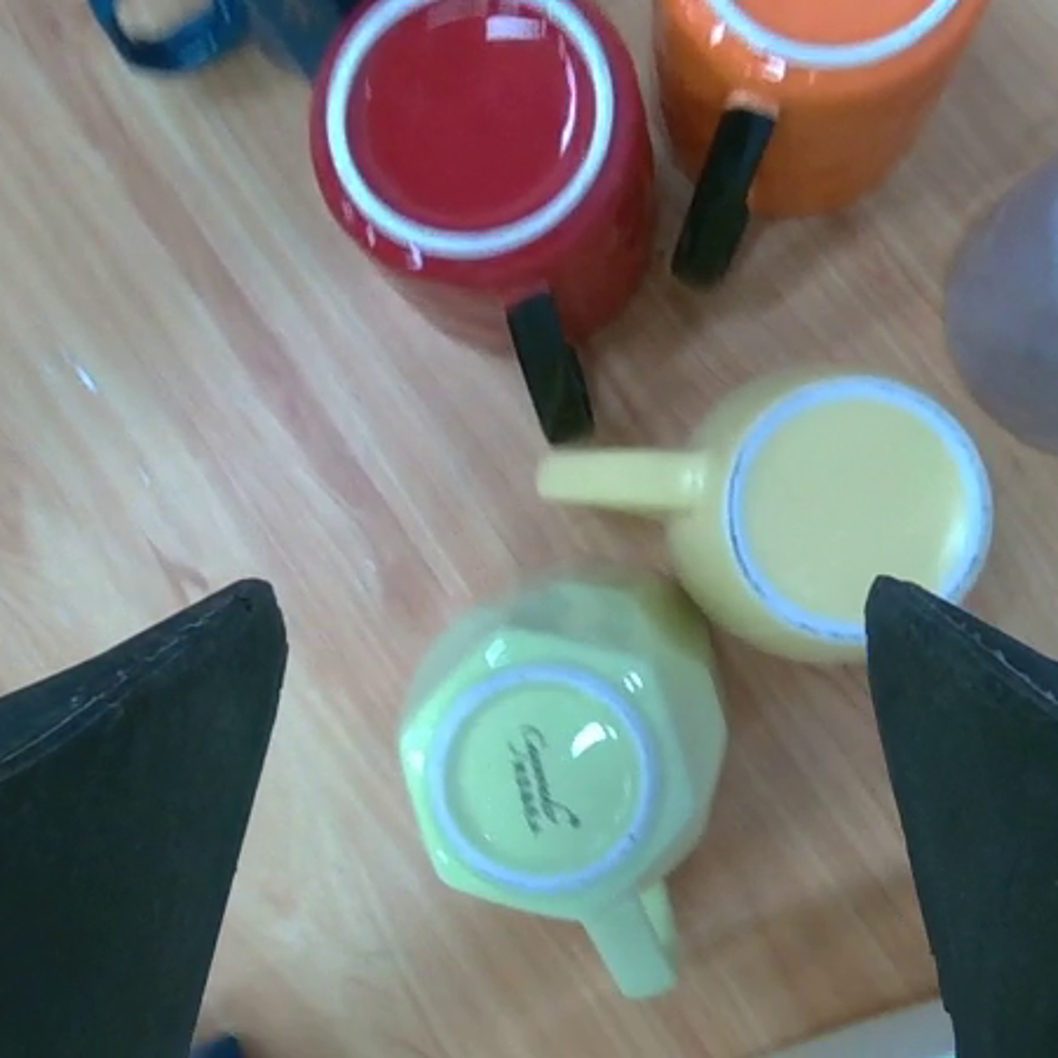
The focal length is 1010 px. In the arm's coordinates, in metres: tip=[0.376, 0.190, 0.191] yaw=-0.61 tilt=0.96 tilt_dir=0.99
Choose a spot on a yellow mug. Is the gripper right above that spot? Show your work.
Yellow mug: at (822, 496)
Going straight down, the gripper lands at: (568, 600)
Error right in the picture ≈ 0.054 m
Error up in the picture ≈ 0.022 m
Picture right, in the arm's axes = (cos(yaw), sin(yaw)) = (cos(-0.61), sin(-0.61)) = (0.820, -0.573)
Picture up, in the arm's axes = (-sin(yaw), cos(yaw)) = (0.573, 0.820)
Move = error right × picture right + error up × picture up = 0.054 × (0.820, -0.573) + 0.022 × (0.573, 0.820) = (0.057, -0.013) m
Goal = tip + move = (0.376, 0.190) + (0.057, -0.013) = (0.433, 0.177) m
Length of the move = √(0.057² + (-0.013)²) = 0.058 m
Lined up (within 0.02 m)? 0.058 ≥ 0.02, so no
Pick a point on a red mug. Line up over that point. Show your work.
Red mug: at (477, 123)
Going straight down, the gripper lands at: (568, 600)
Error right in the picture ≈ -0.022 m
Error up in the picture ≈ 0.114 m
Picture right, in the arm's axes = (cos(yaw), sin(yaw)) = (cos(-0.61), sin(-0.61)) = (0.820, -0.573)
Picture up, in the arm's axes = (-sin(yaw), cos(yaw)) = (0.573, 0.820)
Move = error right × picture right + error up × picture up = -0.022 × (0.820, -0.573) + 0.114 × (0.573, 0.820) = (0.047, 0.106) m
Goal = tip + move = (0.376, 0.190) + (0.047, 0.106) = (0.423, 0.296) m
Length of the move = √(0.047² + 0.106²) = 0.116 m
Lined up before moving (within 0.02 m)? 0.116 ≥ 0.02, so no
